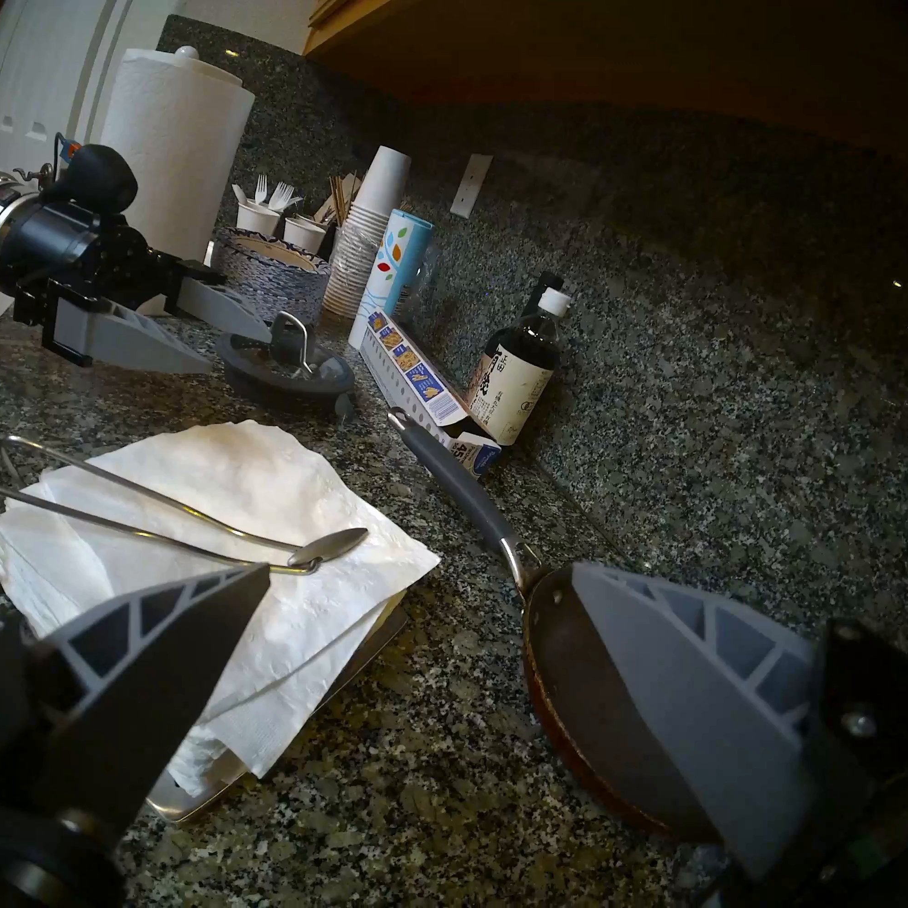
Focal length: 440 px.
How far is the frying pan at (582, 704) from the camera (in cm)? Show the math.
Physical size ≈ 27.6 cm
Opposite edges: (451, 454), (658, 832)
Size in pixels = √((658 − 451)² + (832 − 454)²) = 431 px
Distance from the camera = focal length × physical size ÷ size in pixels = 440 × 27.6 ÷ 431 = 28.2 cm
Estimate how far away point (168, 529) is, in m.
0.216
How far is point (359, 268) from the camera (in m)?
0.774
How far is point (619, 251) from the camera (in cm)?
49.8
